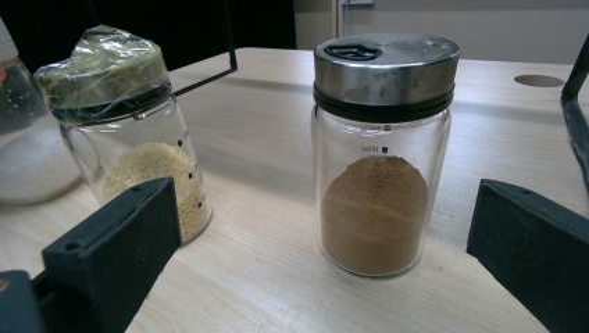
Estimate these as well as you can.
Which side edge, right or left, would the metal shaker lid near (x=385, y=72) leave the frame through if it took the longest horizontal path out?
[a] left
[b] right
[a] left
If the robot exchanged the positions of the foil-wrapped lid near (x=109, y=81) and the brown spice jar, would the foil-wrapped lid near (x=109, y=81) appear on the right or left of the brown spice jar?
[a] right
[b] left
[a] right
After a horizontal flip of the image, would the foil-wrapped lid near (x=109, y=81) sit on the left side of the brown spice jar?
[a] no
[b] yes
[a] no
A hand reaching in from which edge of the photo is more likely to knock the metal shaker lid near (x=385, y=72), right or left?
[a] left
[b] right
[b] right
